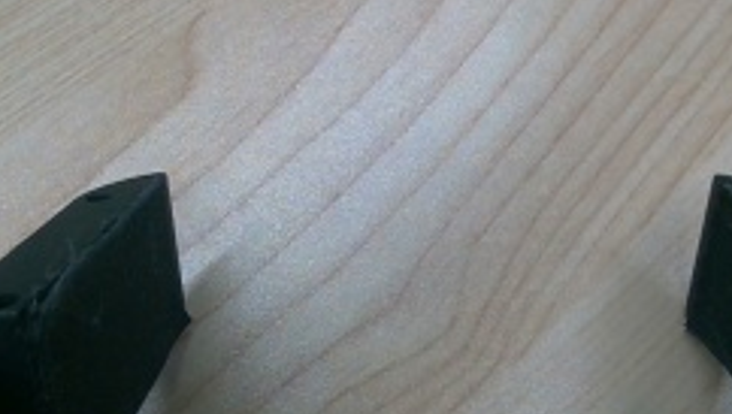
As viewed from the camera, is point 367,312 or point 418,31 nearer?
point 367,312

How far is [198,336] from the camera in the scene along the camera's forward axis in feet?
0.334

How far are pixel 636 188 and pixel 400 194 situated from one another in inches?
1.59

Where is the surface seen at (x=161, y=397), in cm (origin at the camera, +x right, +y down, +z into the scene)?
(-3.0, 2.9, 9.8)

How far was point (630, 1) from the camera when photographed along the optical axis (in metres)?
0.127

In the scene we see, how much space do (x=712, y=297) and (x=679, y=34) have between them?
0.199 feet

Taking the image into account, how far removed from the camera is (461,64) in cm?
12.2

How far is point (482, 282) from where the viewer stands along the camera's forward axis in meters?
0.104

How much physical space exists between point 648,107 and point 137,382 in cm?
9.6

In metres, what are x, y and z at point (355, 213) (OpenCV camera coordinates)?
(-0.002, 0.001, 0.110)

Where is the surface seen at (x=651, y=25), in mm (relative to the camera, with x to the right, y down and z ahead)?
(55, -35, 125)

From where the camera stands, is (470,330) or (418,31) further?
(418,31)

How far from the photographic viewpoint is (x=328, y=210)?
0.362ft

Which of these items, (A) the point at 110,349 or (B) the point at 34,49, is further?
(B) the point at 34,49

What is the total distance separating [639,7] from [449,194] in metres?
0.056

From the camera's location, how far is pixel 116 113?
0.119 m

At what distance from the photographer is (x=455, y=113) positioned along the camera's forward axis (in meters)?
0.117

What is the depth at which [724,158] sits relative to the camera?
0.112m

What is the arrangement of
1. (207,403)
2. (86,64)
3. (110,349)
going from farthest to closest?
(86,64)
(207,403)
(110,349)

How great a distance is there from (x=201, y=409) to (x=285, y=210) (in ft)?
0.112

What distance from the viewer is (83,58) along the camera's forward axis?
0.124 m

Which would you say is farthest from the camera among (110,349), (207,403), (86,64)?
(86,64)
